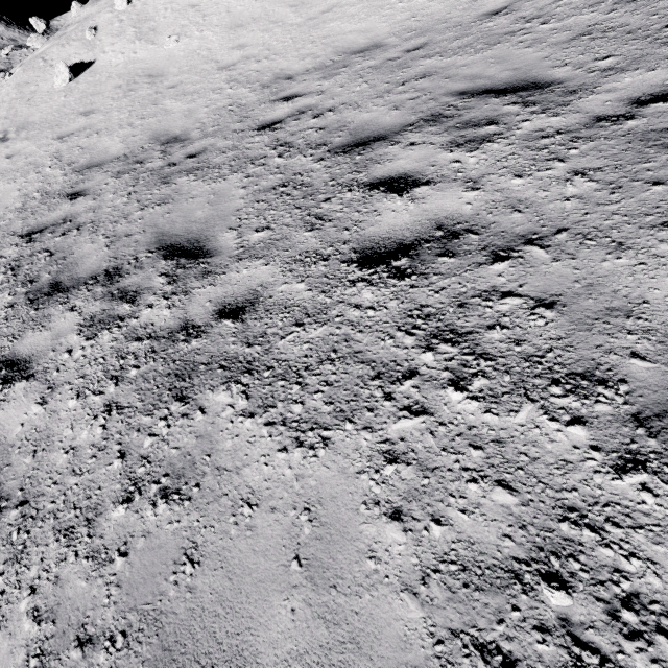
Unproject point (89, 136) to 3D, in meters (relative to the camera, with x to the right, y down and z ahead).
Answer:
(-5.44, -4.40, 7.42)

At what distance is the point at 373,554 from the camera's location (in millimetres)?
1493

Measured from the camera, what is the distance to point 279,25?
845 cm

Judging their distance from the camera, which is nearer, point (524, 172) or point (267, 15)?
point (524, 172)

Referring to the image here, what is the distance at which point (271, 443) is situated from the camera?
1990mm

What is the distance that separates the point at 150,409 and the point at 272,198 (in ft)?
8.69

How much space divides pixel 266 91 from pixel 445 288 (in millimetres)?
6582

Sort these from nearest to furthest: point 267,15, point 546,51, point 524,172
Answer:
point 524,172 < point 546,51 < point 267,15

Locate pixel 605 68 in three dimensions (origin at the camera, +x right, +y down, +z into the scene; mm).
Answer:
(2832, -2767, 3479)

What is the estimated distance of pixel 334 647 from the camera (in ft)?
4.38

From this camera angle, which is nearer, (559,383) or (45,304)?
(559,383)

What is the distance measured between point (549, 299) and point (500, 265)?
1.38 ft

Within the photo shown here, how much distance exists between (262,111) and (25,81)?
10.7m

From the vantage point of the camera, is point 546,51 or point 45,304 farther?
point 546,51

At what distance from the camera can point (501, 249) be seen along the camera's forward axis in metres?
2.40

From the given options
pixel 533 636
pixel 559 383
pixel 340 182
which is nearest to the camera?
pixel 533 636

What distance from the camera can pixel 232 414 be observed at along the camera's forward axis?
7.23ft

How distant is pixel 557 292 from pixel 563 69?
3414mm

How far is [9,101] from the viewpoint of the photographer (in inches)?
395

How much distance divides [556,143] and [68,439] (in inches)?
185

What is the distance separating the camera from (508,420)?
5.53ft

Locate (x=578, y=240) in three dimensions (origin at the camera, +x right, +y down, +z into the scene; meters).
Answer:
(1.64, -0.62, 2.23)

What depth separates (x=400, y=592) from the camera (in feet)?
4.54
